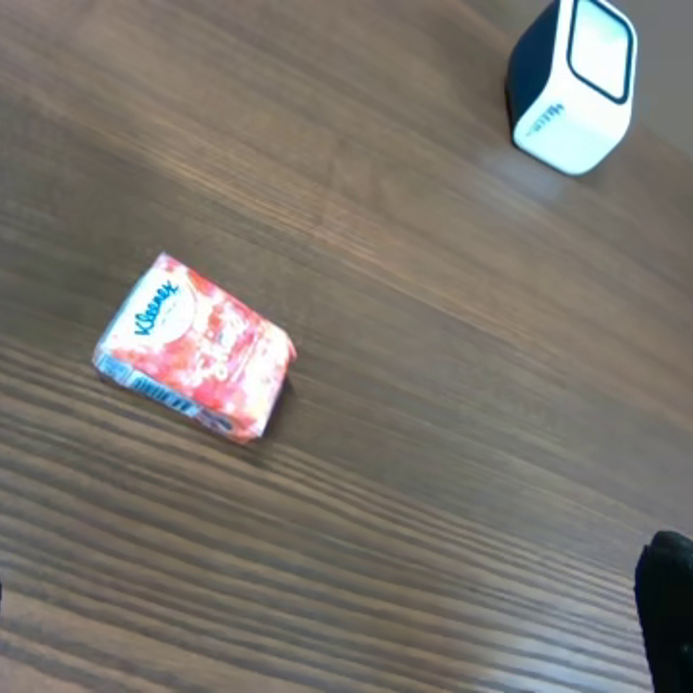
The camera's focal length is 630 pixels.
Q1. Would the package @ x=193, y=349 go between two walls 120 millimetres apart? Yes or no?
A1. Yes

